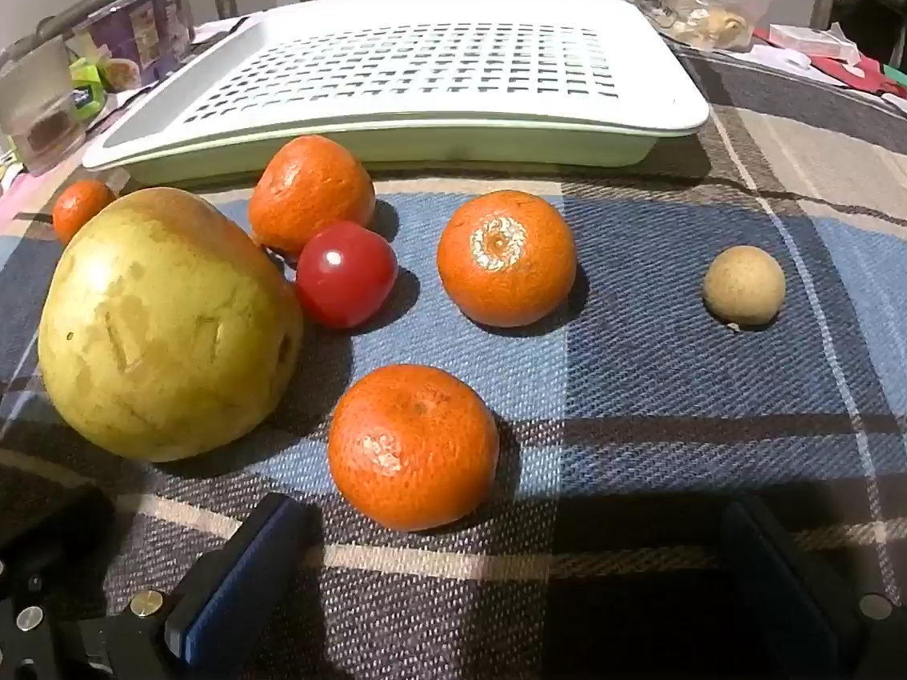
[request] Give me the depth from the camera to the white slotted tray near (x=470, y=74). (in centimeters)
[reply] Depth: 24cm.
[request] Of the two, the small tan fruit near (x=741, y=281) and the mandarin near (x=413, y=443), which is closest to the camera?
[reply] The mandarin, I think.
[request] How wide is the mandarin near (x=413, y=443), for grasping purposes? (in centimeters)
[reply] Just about 4cm.
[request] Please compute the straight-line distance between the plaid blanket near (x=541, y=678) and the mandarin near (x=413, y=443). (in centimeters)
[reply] Estimated: 6cm.
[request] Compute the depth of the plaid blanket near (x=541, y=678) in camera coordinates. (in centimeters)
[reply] Close to 9cm.
